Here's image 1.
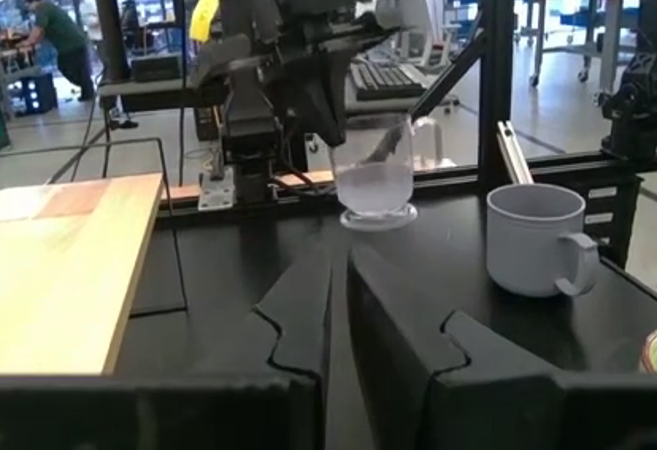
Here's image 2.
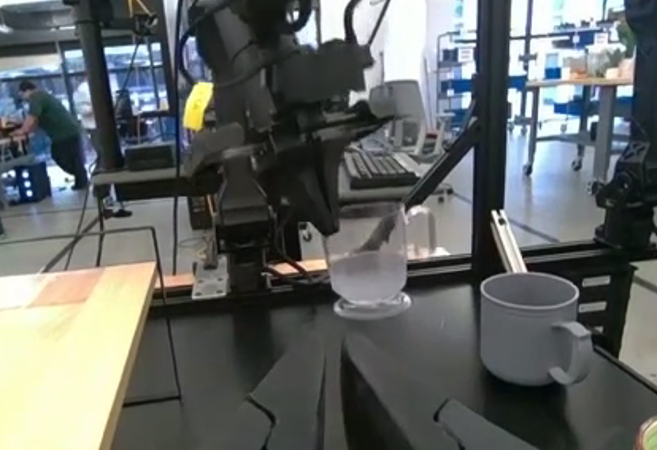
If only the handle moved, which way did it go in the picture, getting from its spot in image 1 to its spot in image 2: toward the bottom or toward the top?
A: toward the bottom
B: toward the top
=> A: toward the bottom
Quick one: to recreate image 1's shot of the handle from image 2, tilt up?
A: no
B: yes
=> A: no
